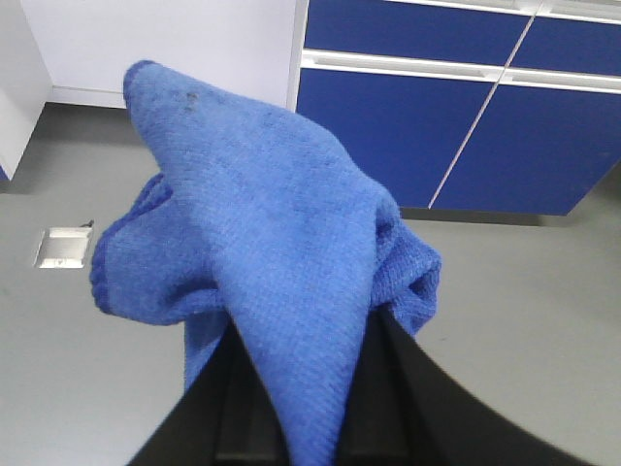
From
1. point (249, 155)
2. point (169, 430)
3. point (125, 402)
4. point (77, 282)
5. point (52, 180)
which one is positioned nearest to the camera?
point (169, 430)

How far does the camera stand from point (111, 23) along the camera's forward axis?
4.158 feet

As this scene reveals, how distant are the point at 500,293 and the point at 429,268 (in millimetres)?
1293

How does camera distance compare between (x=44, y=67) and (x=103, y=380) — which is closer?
(x=103, y=380)

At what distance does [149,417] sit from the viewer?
1.00 metres

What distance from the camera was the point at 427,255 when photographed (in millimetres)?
128

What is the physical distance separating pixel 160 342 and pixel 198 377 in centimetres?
109.3

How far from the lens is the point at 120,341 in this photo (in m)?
1.09

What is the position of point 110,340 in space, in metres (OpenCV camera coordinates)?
(-0.448, 0.279, 1.091)

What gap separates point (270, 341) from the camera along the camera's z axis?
0.09 metres

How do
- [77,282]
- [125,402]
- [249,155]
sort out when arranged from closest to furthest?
[249,155] < [125,402] < [77,282]

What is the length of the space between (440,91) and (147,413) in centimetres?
89.9

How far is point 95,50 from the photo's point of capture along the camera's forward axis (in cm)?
133.6

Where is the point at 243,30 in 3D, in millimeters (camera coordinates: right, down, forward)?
(-176, -489, 1278)

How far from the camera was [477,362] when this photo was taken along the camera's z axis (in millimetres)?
1182

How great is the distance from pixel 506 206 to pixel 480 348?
1.307 ft

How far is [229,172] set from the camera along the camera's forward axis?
11.3 centimetres

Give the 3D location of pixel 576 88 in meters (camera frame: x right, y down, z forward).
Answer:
(0.551, -0.263, 1.006)

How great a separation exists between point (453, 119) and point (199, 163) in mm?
1034

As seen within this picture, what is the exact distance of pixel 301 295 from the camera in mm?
95

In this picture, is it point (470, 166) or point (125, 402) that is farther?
point (470, 166)

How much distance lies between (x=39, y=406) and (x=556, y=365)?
46.38 inches

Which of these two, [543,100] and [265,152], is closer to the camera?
[265,152]
